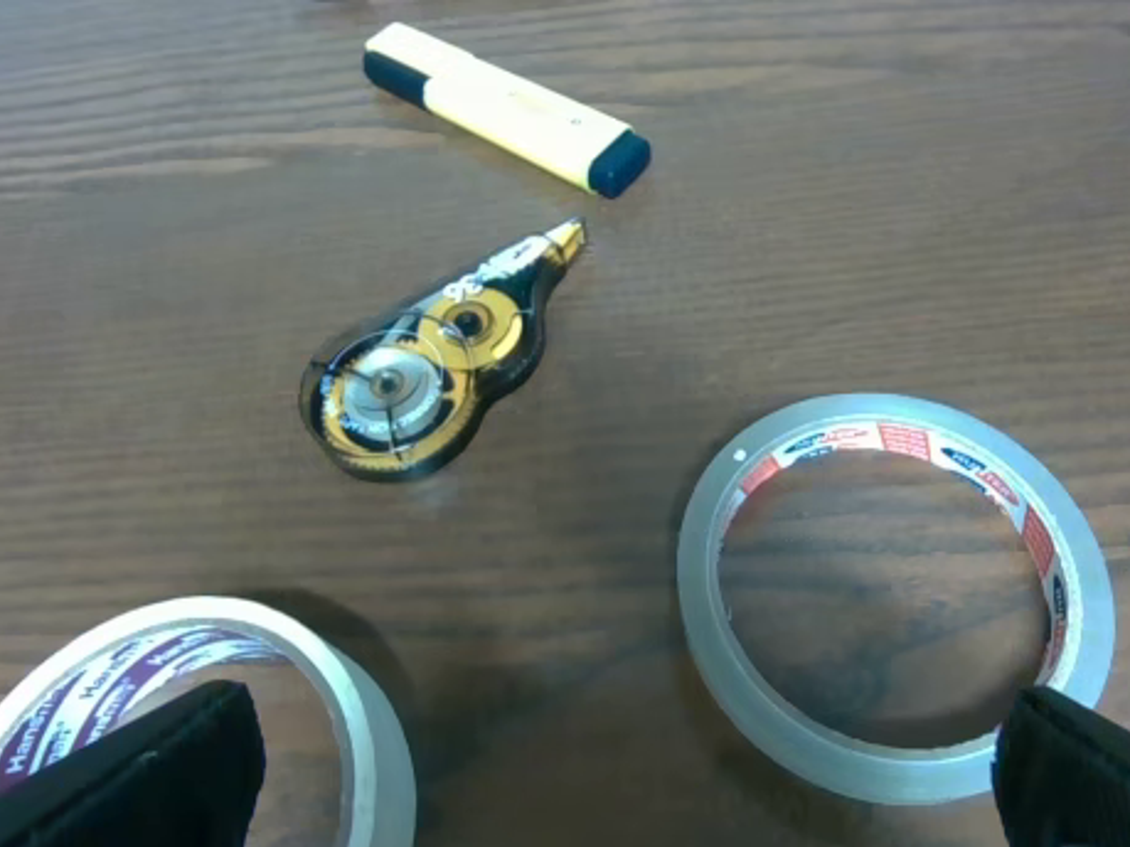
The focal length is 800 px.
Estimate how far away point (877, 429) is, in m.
0.202
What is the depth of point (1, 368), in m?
0.244
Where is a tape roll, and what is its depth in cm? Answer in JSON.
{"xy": [887, 422], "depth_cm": 20.0}
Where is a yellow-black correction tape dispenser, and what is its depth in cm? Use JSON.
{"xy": [404, 380], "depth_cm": 21.5}
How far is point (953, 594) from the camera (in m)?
0.185
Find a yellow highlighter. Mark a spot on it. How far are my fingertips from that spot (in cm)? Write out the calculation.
Where the fingertips would meet: pixel (612, 726), depth ≈ 9.5 cm
Yellow highlighter: pixel (547, 126), depth ≈ 25.9 cm
Forward = object depth − fingertip depth = 25.9 − 9.5 = 16.4 cm
Right of the fingertips ≈ -2.3 cm
Down from the fingertips ≈ -13.7 cm
Distance = √(forward² + right² + down²) = √(16.4² + (-2.3)² + (-13.7)²) = 21.5 cm
